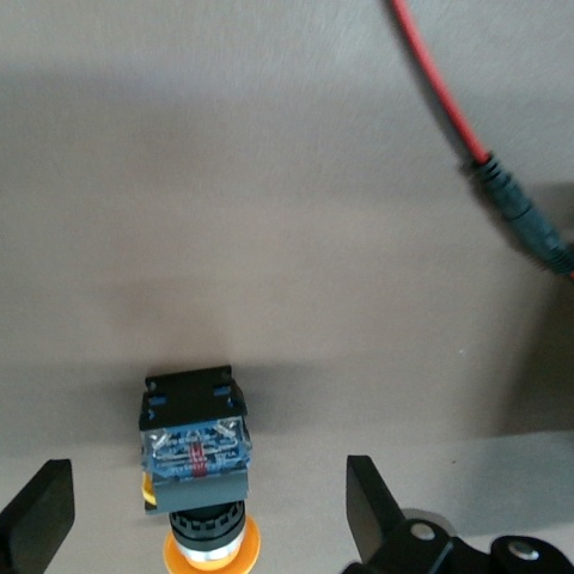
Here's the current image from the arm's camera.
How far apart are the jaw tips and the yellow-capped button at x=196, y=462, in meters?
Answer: 0.012 meters
